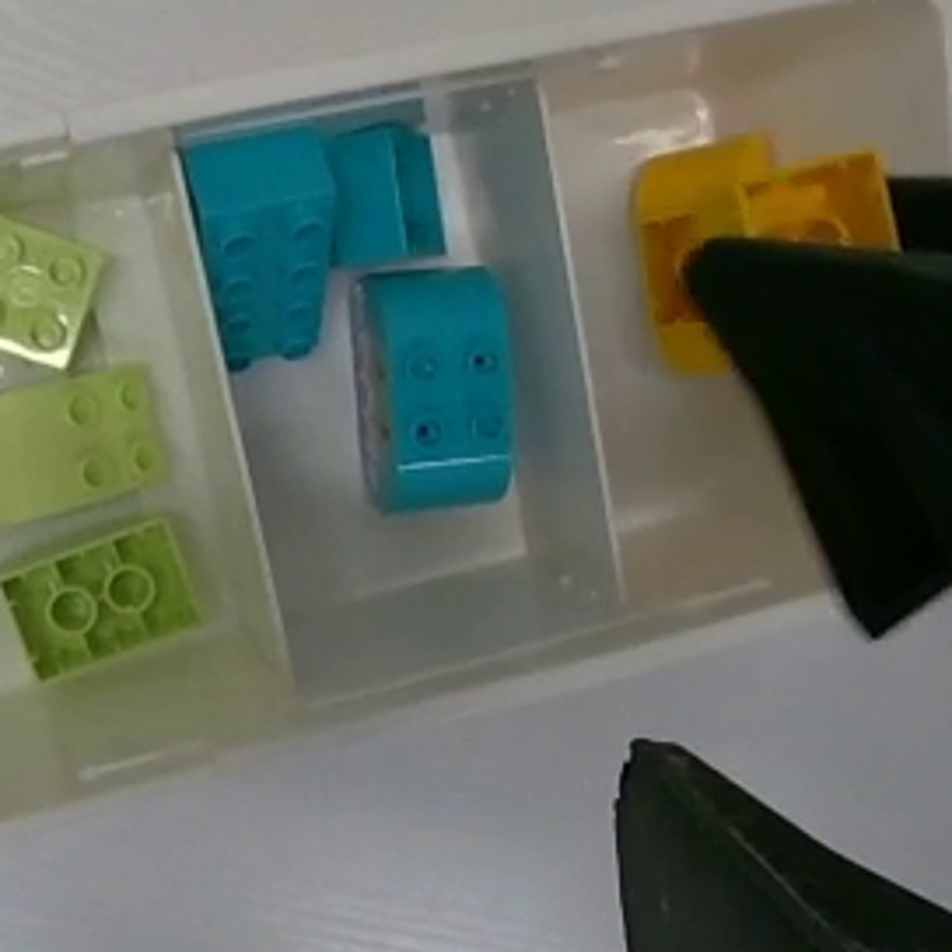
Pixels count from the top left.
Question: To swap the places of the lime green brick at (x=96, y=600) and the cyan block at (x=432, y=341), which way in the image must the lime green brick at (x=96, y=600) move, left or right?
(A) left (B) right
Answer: (B)

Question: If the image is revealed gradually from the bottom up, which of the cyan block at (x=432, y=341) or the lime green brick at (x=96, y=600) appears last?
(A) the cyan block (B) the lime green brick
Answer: (A)

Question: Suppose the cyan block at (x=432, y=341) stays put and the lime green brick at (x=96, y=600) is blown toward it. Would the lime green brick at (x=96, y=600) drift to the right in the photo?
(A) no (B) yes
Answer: (B)

